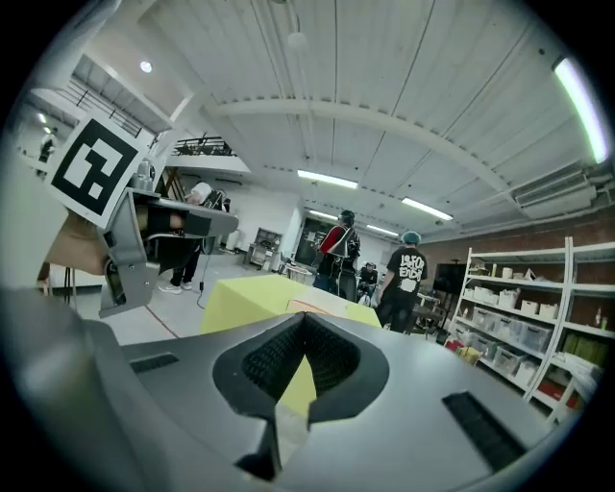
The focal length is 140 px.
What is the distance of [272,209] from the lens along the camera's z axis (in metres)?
4.88

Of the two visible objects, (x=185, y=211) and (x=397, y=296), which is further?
(x=397, y=296)

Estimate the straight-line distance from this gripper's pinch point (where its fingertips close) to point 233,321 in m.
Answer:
0.65

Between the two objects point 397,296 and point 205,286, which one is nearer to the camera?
point 397,296

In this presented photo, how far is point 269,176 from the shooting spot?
420.4cm

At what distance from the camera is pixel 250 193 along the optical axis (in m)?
4.97

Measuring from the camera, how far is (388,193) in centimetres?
312.8

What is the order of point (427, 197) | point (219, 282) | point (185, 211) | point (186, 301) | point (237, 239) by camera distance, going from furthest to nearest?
point (237, 239) → point (427, 197) → point (186, 301) → point (219, 282) → point (185, 211)

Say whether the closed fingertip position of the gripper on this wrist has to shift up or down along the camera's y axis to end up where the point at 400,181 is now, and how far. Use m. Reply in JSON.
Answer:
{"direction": "up", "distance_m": 1.323}

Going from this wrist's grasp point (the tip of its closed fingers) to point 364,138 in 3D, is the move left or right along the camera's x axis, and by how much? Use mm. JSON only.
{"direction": "right", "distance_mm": 906}

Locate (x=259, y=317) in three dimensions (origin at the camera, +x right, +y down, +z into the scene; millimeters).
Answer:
(-191, 304, 539)

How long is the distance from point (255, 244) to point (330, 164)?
327.2cm

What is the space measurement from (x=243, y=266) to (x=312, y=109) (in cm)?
418.9

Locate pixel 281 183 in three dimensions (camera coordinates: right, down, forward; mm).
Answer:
(-836, -1966, 4472)

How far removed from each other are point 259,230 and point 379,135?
422.4cm

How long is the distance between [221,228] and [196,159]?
622.3 cm

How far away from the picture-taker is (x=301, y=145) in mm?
2483

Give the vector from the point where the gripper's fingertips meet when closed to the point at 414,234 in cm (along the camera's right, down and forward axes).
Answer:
(140.7, -16.2, 151.8)

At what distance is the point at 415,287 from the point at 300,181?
3.76 metres

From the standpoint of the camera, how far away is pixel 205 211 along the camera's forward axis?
5.35 inches

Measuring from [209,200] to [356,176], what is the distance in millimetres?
2864

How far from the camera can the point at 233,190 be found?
4.99 meters

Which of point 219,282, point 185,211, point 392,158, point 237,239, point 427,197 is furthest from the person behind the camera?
point 237,239

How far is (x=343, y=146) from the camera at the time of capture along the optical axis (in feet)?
7.20

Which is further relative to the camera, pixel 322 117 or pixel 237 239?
pixel 237 239

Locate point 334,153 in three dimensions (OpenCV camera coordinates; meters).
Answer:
(0.528, -1.693, 2.437)

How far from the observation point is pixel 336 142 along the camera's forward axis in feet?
7.07
